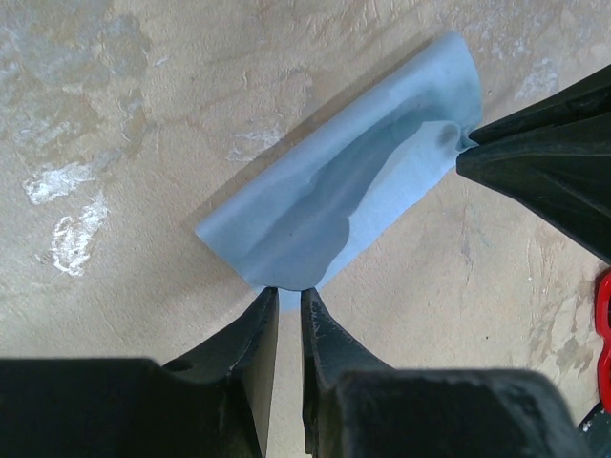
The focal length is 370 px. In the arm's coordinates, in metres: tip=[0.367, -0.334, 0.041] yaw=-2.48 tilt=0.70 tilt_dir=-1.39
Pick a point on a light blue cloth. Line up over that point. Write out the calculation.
Light blue cloth: at (302, 219)
Spot straight below the gripper: (276, 279)
Error right in the image: about 0.012 m
Error up in the image: about 0.026 m
Image right, in the arm's axes = (cos(yaw), sin(yaw)) = (cos(-2.48), sin(-2.48)) = (-0.789, -0.614)
Image up, in the arm's axes = (-sin(yaw), cos(yaw)) = (0.614, -0.789)
Move = error right * image right + error up * image up = 0.012 * (-0.789, -0.614) + 0.026 * (0.614, -0.789) = (0.006, -0.028) m
New position = tip + move = (0.367, -0.334) + (0.006, -0.028) = (0.373, -0.362) m
Length of the move = sqrt(0.006^2 + (-0.028)^2) = 0.029 m
Lined up before moving (within 0.02 m)? 0.029 >= 0.02, so no
